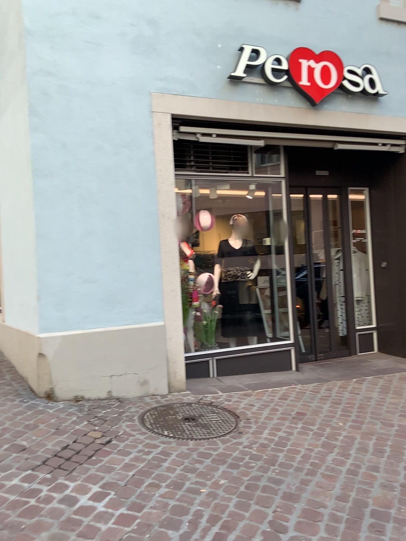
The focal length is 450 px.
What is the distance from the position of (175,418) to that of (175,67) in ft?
9.86

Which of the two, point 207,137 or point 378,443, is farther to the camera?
point 207,137

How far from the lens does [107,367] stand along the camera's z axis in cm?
374

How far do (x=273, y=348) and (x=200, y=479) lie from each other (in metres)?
2.57

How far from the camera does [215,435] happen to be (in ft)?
9.96

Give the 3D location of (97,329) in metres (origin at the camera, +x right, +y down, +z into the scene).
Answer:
(-0.88, 0.50, 3.73)

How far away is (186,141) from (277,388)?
2516 mm

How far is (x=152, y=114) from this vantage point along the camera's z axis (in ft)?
12.9

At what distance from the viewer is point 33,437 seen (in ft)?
9.41

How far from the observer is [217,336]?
4898mm

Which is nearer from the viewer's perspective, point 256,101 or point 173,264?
point 173,264

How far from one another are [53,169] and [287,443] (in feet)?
8.92

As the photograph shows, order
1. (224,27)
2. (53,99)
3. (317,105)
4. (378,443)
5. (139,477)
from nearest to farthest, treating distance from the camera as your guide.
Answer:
(139,477)
(378,443)
(53,99)
(224,27)
(317,105)

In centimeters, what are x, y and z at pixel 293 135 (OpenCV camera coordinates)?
(92, -137, 462)

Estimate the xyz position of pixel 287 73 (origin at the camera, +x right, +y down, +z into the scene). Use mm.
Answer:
(819, -1908, 4406)

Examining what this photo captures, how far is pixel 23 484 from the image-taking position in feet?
7.69

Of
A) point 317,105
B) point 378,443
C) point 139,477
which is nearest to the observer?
point 139,477

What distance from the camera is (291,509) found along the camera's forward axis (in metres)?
2.21

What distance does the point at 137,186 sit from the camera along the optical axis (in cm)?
390

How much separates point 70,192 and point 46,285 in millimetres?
780

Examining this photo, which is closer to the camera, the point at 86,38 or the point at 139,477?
the point at 139,477

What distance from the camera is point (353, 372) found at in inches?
184

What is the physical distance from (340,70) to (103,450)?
165 inches
